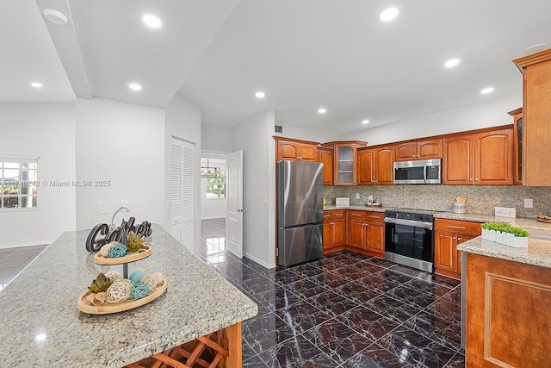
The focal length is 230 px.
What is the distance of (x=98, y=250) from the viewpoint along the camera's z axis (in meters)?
1.70

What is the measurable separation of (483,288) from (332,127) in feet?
13.9

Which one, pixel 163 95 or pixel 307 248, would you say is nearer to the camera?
pixel 163 95

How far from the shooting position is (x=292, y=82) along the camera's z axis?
119 inches

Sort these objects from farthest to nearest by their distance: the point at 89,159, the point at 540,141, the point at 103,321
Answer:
the point at 89,159
the point at 540,141
the point at 103,321

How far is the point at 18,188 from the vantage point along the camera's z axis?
5.00 meters

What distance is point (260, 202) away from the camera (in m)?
4.28

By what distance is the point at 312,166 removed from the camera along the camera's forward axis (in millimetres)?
4309

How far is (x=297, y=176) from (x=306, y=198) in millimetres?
453

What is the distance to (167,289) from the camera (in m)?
1.10

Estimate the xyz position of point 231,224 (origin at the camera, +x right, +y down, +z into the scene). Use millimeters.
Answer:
(-949, 866, 4984)

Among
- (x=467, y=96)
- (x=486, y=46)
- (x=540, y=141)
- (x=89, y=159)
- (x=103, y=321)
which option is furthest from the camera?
(x=467, y=96)

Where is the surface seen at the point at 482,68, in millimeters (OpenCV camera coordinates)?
(2368, -1320, 2664)

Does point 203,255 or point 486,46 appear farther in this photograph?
point 203,255

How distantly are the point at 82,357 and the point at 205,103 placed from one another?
362 cm

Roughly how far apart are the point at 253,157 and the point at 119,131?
220cm

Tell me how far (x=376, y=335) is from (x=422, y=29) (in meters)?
2.76

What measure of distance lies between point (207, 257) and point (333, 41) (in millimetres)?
4191

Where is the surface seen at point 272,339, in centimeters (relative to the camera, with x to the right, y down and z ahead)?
(-3, 144, 215)

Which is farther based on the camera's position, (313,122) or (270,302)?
(313,122)

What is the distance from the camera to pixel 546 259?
1.46 metres

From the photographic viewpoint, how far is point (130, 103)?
287cm

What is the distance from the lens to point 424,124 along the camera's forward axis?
4457 millimetres
